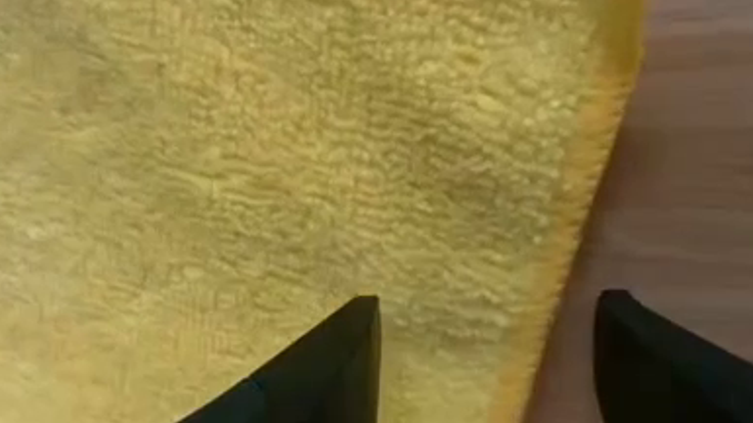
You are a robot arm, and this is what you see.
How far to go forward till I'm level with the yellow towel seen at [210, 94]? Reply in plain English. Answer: Around 0.7 inches to go.
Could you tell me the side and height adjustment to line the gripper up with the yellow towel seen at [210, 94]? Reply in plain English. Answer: Jog 2.0 inches to the left and 1.4 inches up.
